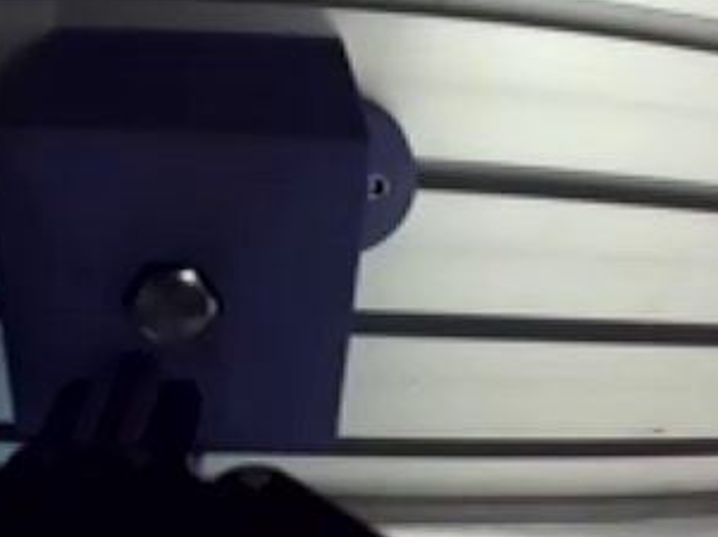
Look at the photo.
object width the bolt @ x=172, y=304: 2 centimetres
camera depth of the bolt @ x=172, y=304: 18 centimetres
